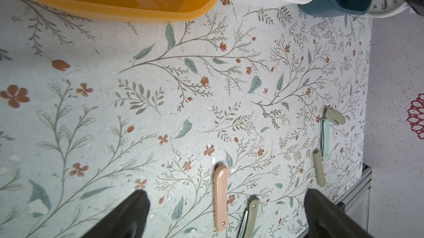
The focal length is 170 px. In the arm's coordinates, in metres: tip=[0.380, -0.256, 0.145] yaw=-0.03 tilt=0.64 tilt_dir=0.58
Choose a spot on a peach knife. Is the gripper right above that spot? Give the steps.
Peach knife: pixel (220, 201)
Where the gripper would land: (172, 134)
Offset right in the picture ≈ 0.067 m
Offset up in the picture ≈ -0.111 m
Picture right, in the arm's axes = (cos(yaw), sin(yaw)) = (cos(-0.03), sin(-0.03)) = (1.000, -0.030)
Picture up, in the arm's axes = (-sin(yaw), cos(yaw)) = (0.030, 1.000)
Move = offset right * picture right + offset up * picture up = 0.067 * (1.000, -0.030) + (-0.111) * (0.030, 1.000) = (0.064, -0.113) m
Target = tip + move = (0.380, -0.256) + (0.064, -0.113) = (0.444, -0.369) m
Length of the move = sqrt(0.064^2 + (-0.113)^2) = 0.130 m
Lined up (within 0.02 m)? 0.130 >= 0.02, so no
